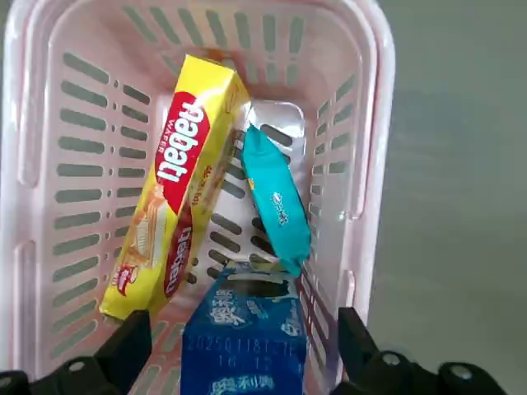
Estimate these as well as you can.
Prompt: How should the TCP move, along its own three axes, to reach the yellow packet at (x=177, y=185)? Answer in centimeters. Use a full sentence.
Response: Move 5.2 centimeters to the left, 5.6 centimeters up and 7.4 centimeters forward.

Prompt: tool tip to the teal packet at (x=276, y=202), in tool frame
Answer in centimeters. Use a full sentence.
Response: That's 1.8 centimeters to the right, 3.8 centimeters up and 12.0 centimeters forward.

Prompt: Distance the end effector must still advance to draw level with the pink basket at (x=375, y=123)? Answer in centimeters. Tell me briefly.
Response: Roughly 1.3 centimeters ahead of the tips.

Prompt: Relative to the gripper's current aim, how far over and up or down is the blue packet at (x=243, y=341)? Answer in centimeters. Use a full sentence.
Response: The move is 0.1 centimeters to the left and 0.9 centimeters down.

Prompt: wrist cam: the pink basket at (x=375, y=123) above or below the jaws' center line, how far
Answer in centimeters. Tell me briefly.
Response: Target offset 9.1 centimeters up.

